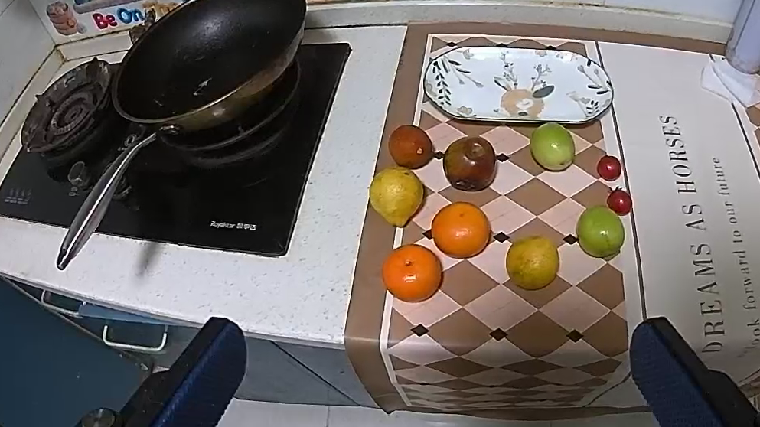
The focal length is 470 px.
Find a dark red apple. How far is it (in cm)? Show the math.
Pixel: (469, 163)
Opposite edges: (457, 140), (484, 188)
Size in the image = sqrt((484 - 457)**2 + (188 - 140)**2) = 55 px
Actual size ~ 6.8 cm
Distance from the camera = focal length * actual size / size in the image = 470 * 6.8 / 55 = 58.1 cm
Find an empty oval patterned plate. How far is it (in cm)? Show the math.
Pixel: (517, 85)
Opposite edges: (423, 80), (613, 90)
Size in the image = sqrt((613 - 423)**2 + (90 - 80)**2) = 190 px
Actual size ~ 28.4 cm
Distance from the camera = focal length * actual size / size in the image = 470 * 28.4 / 190 = 70.3 cm
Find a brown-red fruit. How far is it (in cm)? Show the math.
Pixel: (410, 146)
Opposite edges: (399, 125), (420, 167)
Size in the image = sqrt((420 - 399)**2 + (167 - 125)**2) = 47 px
Actual size ~ 5.9 cm
Distance from the camera = focal length * actual size / size in the image = 470 * 5.9 / 47 = 59.0 cm
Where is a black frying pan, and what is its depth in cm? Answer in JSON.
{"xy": [211, 66], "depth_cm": 67.8}
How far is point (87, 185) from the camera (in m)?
0.61
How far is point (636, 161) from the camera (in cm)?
60.2
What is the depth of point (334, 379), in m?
0.70
